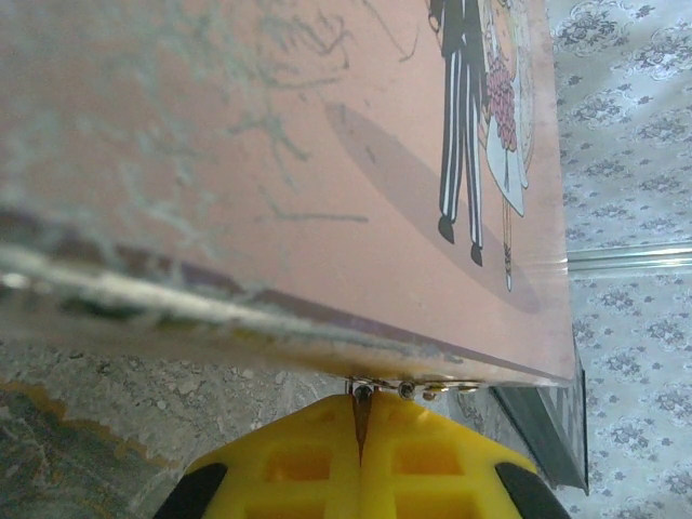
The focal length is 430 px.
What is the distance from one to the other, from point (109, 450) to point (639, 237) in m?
0.775

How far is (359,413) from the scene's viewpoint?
8.0 cm

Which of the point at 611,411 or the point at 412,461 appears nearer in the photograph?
the point at 412,461

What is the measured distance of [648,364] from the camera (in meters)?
0.637

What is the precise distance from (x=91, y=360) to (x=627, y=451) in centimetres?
73.0

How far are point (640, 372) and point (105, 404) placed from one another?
2.462ft

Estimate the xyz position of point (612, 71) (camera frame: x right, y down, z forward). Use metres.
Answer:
(0.276, -0.193, 0.431)

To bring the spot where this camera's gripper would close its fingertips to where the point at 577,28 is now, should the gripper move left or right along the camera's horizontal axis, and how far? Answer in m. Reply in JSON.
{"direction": "right", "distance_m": 0.221}

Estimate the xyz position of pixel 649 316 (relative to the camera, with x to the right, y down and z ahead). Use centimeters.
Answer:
(48.6, 9.0, 66.7)

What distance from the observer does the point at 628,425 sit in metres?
0.614

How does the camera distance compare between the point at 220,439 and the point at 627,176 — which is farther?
the point at 627,176

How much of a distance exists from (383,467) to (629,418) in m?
0.723

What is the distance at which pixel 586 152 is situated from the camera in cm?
53.0

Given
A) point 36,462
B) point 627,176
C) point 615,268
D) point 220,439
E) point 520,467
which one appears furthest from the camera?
point 615,268

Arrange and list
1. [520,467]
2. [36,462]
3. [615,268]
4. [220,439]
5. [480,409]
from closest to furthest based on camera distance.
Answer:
[520,467]
[36,462]
[220,439]
[480,409]
[615,268]

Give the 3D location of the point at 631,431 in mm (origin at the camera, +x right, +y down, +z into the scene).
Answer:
(419, 250, 609)

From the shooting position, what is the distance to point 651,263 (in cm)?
68.9

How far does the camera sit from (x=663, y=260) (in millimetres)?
682

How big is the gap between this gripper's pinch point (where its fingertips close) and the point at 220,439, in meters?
0.063

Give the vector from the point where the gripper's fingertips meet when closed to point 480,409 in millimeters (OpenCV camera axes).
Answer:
(110, 88, 253)

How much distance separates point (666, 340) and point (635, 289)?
93mm

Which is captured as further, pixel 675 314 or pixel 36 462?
pixel 675 314

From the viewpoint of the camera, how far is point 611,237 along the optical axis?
67.8 cm

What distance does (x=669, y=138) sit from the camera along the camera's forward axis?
0.490 m

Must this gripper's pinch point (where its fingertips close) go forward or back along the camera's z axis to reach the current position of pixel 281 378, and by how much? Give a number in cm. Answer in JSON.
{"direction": "forward", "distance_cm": 6.7}

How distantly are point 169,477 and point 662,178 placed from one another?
65.3 centimetres

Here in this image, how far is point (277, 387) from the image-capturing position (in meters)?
0.159
